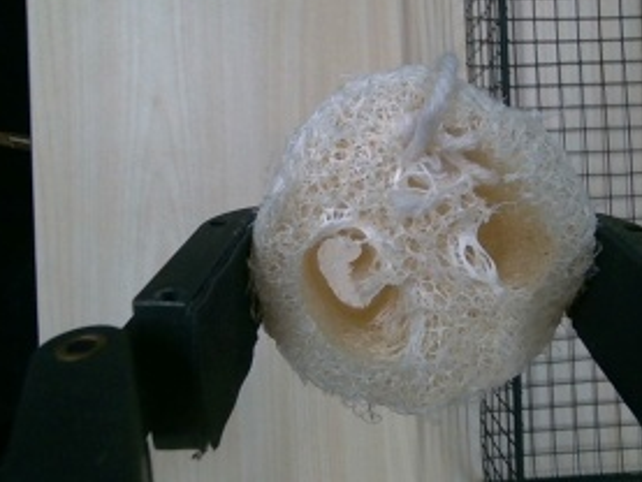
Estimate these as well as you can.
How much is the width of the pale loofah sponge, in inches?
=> 1.9
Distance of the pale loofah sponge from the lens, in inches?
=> 2.8
